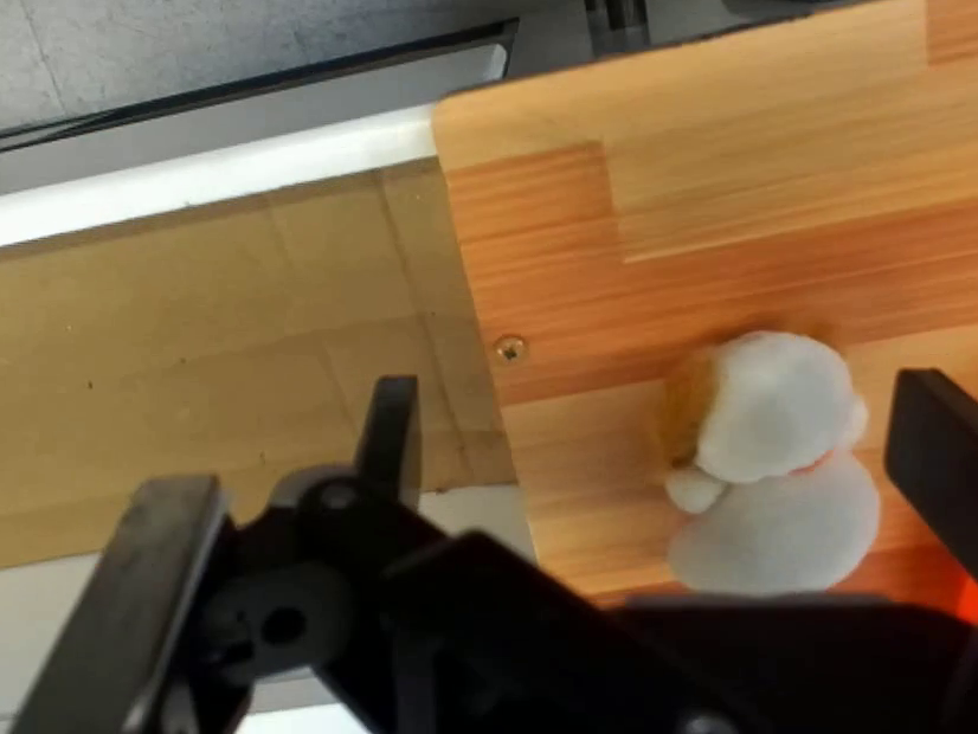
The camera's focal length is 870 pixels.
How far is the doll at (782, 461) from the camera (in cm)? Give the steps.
Physical size ≈ 4.4 cm
Opposite edges: (670, 466), (856, 459)
Size in the image = √((856 − 670)² + (466 − 459)²) = 186 px
Depth = focal length × physical size / size in the image = 870 × 4.4 / 186 = 20.6 cm
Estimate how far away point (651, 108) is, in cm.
19.1
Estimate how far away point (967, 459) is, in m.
0.128
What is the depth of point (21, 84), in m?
0.797
